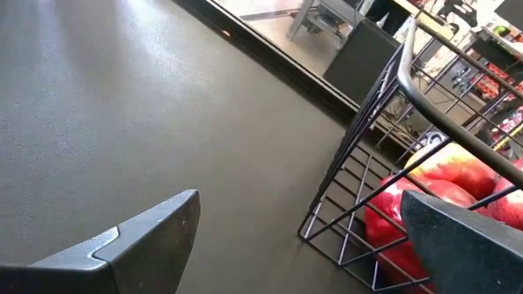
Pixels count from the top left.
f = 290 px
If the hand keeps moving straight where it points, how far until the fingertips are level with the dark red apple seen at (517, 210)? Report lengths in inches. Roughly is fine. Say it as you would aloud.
two inches
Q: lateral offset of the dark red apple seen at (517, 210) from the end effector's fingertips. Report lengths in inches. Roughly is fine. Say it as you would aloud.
right by five inches
